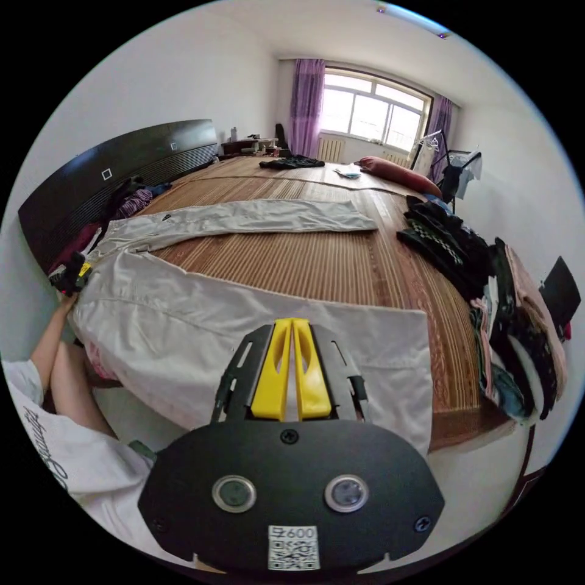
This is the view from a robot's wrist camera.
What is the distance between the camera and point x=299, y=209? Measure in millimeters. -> 662 mm
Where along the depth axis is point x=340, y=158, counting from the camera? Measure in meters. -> 2.960 m
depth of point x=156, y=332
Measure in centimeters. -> 31.4 cm
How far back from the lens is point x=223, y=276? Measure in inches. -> 16.7 in
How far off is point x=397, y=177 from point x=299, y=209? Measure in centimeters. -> 113.0 cm
